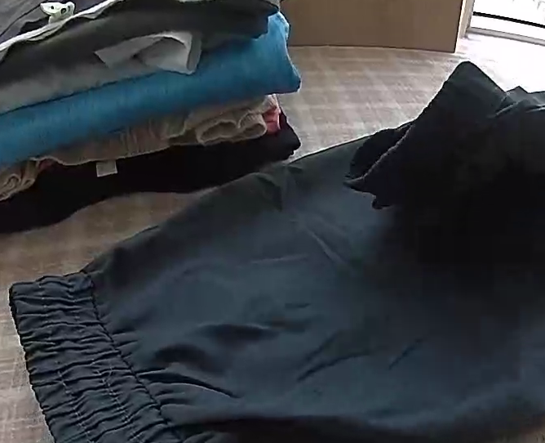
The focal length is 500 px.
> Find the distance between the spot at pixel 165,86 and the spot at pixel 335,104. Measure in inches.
I get 8.5 inches.
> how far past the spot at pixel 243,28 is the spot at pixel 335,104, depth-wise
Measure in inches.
Around 7.1 inches, I think.
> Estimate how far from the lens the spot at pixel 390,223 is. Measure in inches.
The camera is 12.7 inches from the spot at pixel 390,223.
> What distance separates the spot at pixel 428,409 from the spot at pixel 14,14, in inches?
Estimated: 14.2 inches.
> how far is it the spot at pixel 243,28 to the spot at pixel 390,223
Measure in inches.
Best guess: 6.1 inches.
